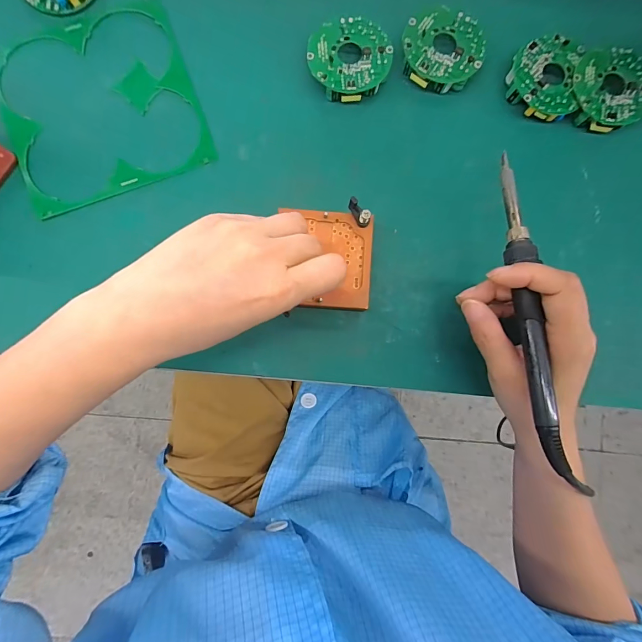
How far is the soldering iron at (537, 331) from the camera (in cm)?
21.9
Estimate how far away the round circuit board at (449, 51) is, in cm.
27.8
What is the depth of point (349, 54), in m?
0.269
